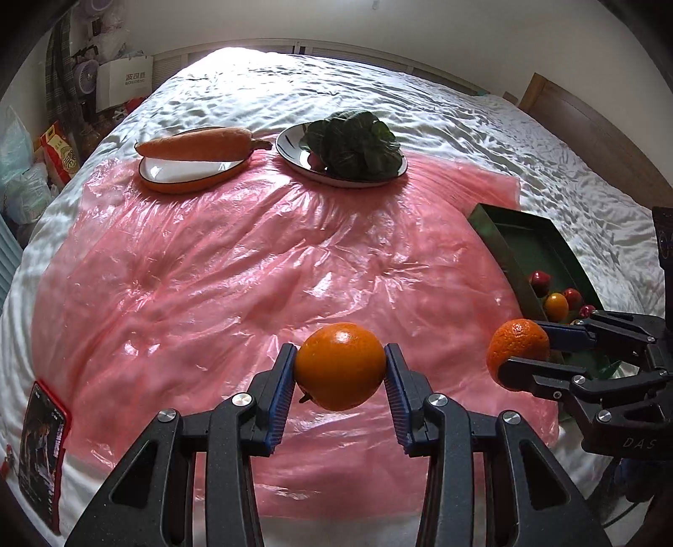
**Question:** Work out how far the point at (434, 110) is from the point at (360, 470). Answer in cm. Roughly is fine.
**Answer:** A string stretched from the point at (434, 110) to the point at (360, 470) would measure 89 centimetres.

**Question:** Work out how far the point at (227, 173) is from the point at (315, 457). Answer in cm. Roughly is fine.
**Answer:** A string stretched from the point at (227, 173) to the point at (315, 457) would measure 30 centimetres.

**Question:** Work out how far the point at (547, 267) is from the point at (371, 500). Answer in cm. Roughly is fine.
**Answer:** A string stretched from the point at (547, 267) to the point at (371, 500) would measure 41 centimetres.

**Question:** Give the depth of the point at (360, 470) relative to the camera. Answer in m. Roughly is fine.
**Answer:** The point at (360, 470) has a depth from the camera of 0.13 metres.

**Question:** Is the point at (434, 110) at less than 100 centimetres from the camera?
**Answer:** yes

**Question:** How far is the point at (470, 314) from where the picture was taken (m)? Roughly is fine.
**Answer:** The z-distance from the camera to the point at (470, 314) is 0.22 metres.

